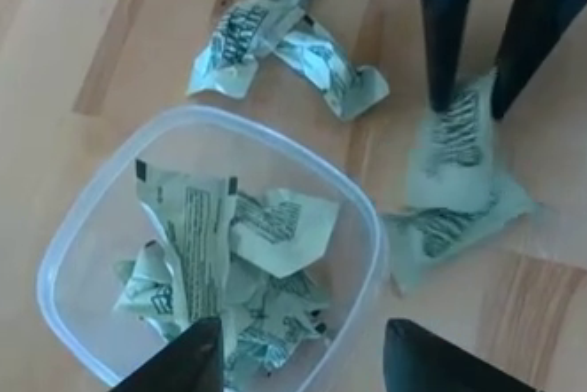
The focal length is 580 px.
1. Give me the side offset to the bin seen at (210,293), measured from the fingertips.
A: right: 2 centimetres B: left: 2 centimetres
B
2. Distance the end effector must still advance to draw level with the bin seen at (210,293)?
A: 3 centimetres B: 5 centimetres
B
